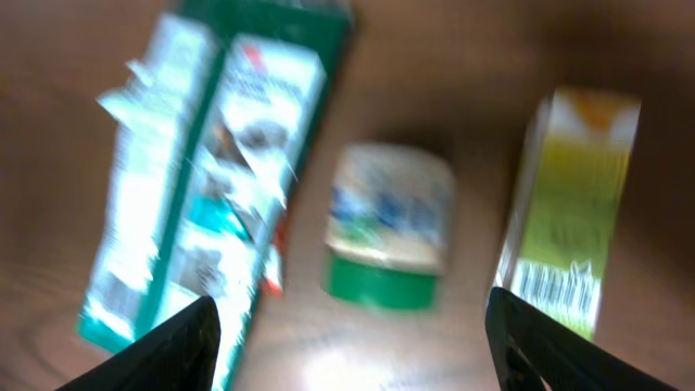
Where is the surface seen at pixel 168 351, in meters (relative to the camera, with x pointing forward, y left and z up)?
(0.071, 0.036, -0.032)

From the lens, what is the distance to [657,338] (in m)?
0.20

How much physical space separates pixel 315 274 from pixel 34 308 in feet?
0.86

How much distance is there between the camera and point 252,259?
0.24 m

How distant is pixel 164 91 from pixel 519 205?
24.0cm

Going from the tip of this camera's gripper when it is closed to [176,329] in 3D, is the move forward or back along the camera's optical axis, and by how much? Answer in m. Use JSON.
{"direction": "back", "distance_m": 0.020}

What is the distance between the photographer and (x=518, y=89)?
23.0 cm

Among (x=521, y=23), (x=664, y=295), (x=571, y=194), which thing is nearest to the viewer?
(x=571, y=194)

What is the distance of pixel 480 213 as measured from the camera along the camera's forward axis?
0.745 feet

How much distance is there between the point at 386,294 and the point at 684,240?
0.18 m

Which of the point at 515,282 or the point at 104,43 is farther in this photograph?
the point at 104,43

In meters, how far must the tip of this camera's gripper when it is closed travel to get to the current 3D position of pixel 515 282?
0.11

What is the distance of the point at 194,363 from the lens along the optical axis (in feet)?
0.27

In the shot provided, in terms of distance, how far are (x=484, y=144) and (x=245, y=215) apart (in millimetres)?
165

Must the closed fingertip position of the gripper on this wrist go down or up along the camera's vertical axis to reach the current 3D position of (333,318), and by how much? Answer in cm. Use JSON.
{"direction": "down", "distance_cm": 5.1}

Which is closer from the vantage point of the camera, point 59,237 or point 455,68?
point 455,68

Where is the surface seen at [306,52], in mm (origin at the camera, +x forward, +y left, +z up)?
(231, 25, 93)

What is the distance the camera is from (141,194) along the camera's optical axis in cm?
25.0

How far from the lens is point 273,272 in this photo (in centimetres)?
25.0

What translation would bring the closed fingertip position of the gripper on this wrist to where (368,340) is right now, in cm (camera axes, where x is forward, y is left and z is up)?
(14.1, -1.7, -6.3)

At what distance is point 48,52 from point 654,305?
1.720 feet

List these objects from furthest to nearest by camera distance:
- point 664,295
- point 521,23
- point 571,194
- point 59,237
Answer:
point 59,237 > point 521,23 > point 664,295 > point 571,194

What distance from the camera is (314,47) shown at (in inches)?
9.07

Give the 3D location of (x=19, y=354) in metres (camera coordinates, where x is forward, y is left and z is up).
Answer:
(0.304, 0.283, -0.140)

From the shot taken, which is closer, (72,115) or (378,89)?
(378,89)

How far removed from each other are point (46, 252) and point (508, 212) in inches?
15.05

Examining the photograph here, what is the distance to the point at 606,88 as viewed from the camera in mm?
217
